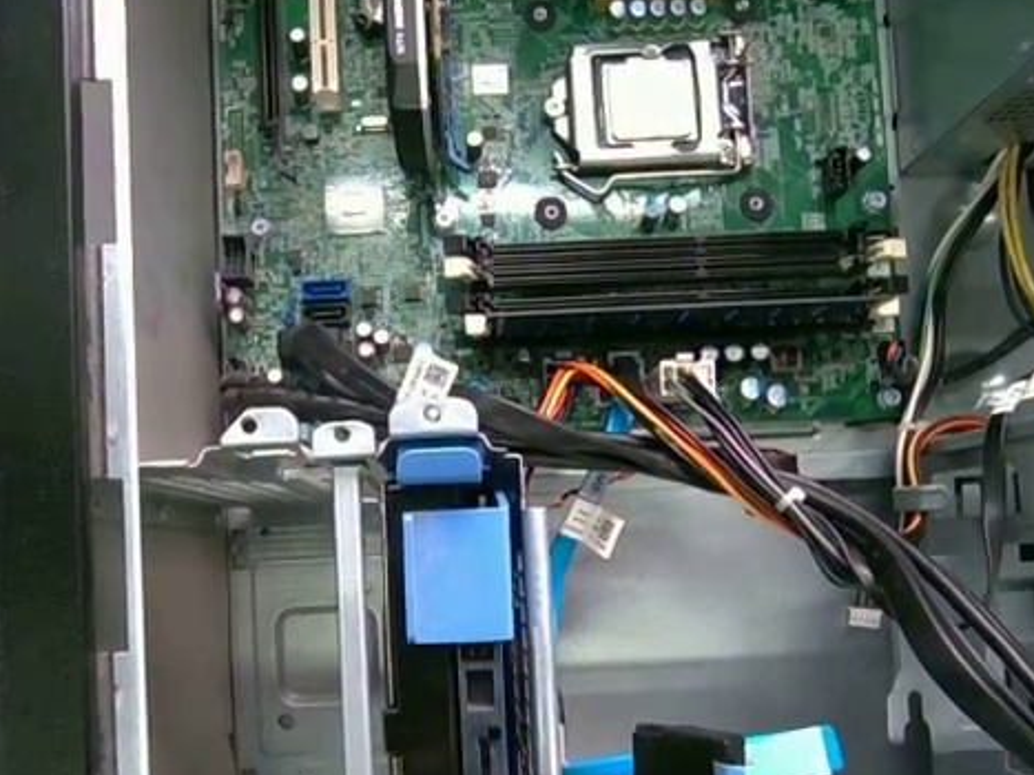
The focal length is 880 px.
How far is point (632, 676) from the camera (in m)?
0.33
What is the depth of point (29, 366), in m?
0.16
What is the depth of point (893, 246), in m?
0.30
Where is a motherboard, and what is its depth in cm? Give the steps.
Pixel: (514, 171)
Edges: (222, 197), (891, 197)
Size in the image = 891 - 222 = 669 px
Real size: about 24.3 cm
Distance = focal length * real size / size in the image = 880 * 24.3 / 669 = 32.0 cm
